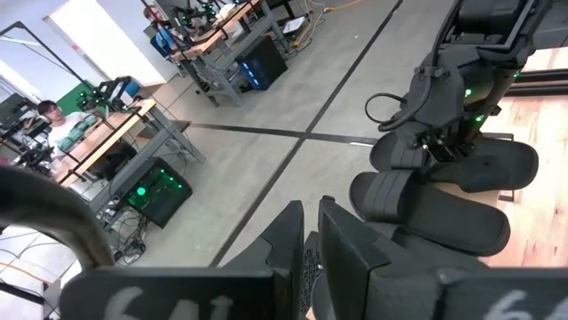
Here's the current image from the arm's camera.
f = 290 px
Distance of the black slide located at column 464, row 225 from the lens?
Approx. 412mm
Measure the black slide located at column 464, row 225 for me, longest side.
Approx. 264mm
